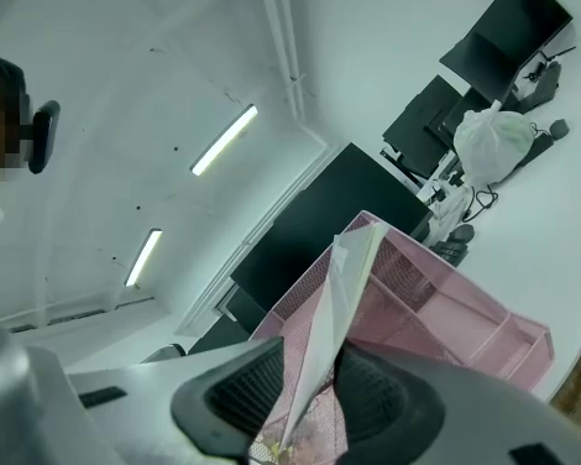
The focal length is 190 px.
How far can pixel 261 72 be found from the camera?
91.64 inches

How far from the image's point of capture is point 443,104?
675 millimetres

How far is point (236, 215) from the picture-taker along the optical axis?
11.410ft

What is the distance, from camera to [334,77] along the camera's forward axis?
6.882 ft

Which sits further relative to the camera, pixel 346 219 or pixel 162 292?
pixel 162 292

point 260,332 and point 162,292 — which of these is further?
point 162,292

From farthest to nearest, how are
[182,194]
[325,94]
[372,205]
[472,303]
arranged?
1. [182,194]
2. [325,94]
3. [372,205]
4. [472,303]

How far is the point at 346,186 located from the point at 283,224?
0.670 feet

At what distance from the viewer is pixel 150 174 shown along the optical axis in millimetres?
2294

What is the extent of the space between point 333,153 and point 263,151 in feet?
4.29

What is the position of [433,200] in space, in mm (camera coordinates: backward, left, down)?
(-736, -676, -159)

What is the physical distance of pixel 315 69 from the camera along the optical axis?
221.3 centimetres

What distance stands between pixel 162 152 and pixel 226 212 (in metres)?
1.53

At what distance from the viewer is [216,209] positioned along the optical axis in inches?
137.56

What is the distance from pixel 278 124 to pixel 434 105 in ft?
10.29

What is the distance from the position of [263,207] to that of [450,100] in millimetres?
3066

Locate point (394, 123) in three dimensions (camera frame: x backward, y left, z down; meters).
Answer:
(-0.810, -0.530, -0.583)

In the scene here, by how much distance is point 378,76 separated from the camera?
5.178 feet

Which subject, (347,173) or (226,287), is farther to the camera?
(226,287)

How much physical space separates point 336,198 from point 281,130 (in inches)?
135.51

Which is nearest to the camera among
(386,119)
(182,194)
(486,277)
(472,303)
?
(472,303)

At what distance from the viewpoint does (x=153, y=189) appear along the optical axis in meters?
2.49

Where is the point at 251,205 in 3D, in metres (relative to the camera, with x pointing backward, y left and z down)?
(-3.448, 0.723, -0.491)
